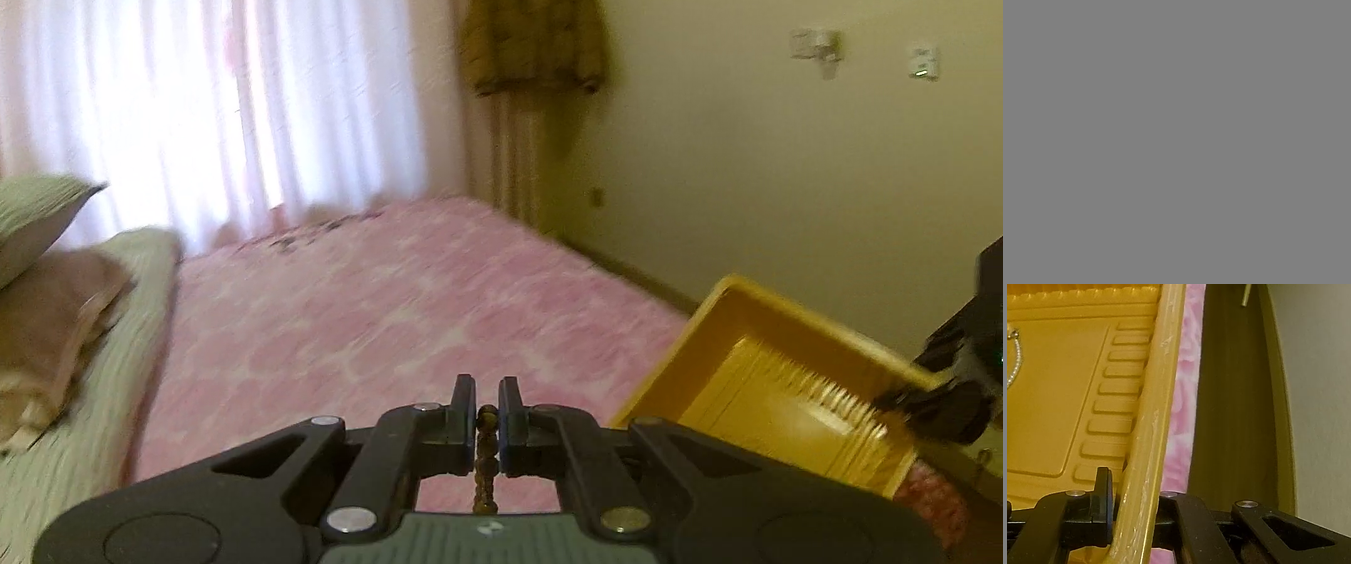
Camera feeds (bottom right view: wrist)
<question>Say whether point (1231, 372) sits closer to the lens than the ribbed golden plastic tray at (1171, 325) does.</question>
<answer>No</answer>
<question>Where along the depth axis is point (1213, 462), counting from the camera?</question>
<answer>125.7 cm</answer>
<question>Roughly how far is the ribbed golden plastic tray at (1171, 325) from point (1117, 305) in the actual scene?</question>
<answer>12.5 cm</answer>
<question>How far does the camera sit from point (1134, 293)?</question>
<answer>27.5 cm</answer>
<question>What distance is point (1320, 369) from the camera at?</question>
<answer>143.1 cm</answer>
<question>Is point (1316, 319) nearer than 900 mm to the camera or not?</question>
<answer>No</answer>
